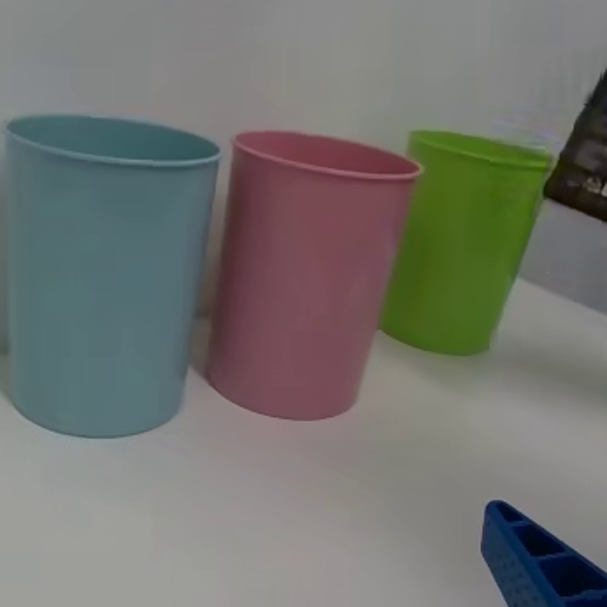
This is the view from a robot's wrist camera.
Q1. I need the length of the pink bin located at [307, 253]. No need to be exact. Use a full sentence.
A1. The physical length of the pink bin located at [307, 253] comes to roughly 26 cm.

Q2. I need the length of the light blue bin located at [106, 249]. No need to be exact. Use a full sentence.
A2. The physical length of the light blue bin located at [106, 249] comes to roughly 25 cm.

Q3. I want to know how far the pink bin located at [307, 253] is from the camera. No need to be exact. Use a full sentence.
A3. In this image, the depth of the pink bin located at [307, 253] is roughly 51 cm.

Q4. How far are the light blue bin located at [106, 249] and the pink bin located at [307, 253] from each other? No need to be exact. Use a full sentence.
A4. The estimated distance from the pink bin located at [307, 253] to the light blue bin located at [106, 249] is 15 cm.

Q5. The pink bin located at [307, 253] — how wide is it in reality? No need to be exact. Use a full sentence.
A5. The width of the pink bin located at [307, 253] is 13 cm.

